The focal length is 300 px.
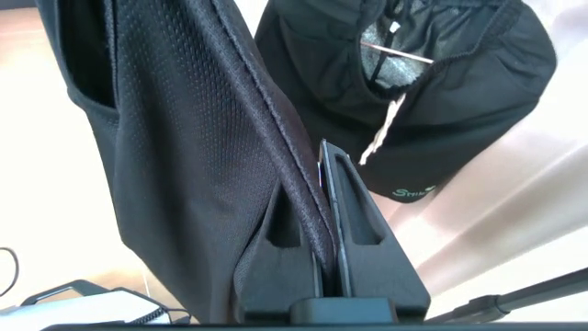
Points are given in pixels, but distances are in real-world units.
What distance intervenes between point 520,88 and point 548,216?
0.302 metres

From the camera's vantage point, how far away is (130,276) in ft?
3.328

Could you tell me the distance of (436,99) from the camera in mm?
457

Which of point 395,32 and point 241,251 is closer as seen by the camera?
point 241,251

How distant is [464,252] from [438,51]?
0.583 metres

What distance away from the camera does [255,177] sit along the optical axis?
0.397 feet

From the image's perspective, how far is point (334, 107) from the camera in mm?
552

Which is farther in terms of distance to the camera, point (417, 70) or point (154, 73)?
point (417, 70)

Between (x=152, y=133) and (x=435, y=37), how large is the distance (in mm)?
436

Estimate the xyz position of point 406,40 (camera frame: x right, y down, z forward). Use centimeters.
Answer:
(17.4, -18.5, 45.0)

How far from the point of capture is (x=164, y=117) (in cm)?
12.8

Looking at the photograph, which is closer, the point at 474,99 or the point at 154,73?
the point at 154,73

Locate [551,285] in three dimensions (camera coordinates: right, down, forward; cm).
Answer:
(27.8, 13.2, 31.3)

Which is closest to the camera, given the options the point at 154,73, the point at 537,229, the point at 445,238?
the point at 154,73

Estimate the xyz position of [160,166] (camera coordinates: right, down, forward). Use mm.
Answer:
(-65, 2, 147)

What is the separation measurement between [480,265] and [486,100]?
0.518 metres

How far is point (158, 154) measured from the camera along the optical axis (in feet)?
0.468

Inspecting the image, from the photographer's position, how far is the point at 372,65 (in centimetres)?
47.7

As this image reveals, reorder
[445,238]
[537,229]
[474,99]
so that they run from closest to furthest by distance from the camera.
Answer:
[474,99]
[537,229]
[445,238]

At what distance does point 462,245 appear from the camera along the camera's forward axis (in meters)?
0.774

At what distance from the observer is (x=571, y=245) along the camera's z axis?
1.758 feet

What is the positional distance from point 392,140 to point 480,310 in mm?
293

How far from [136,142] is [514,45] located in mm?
457
